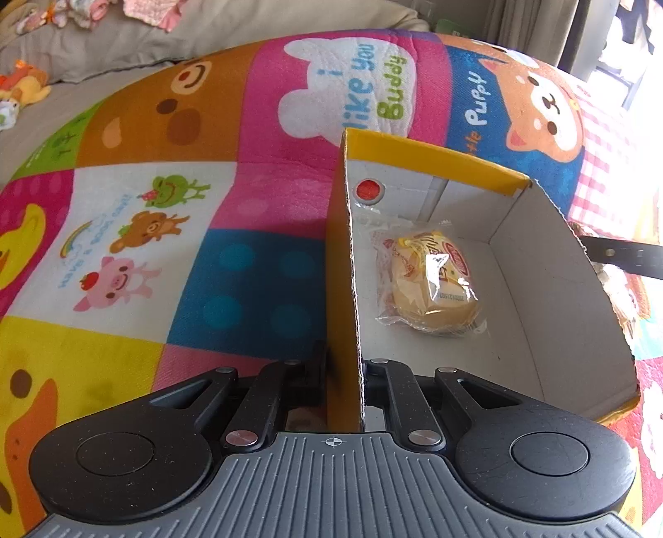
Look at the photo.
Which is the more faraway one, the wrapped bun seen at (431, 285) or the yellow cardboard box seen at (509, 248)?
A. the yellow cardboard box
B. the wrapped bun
A. the yellow cardboard box
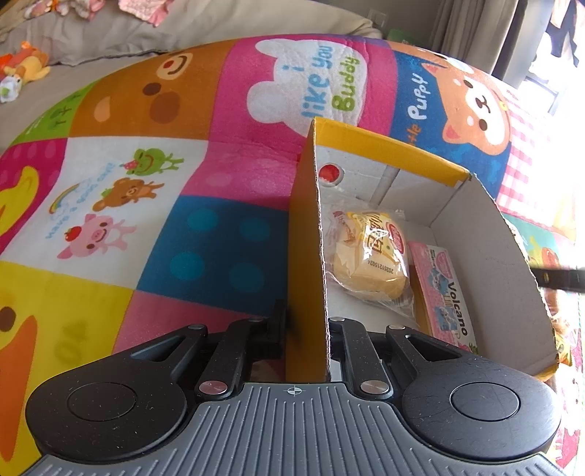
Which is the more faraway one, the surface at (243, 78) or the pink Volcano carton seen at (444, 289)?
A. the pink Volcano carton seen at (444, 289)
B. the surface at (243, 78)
B. the surface at (243, 78)
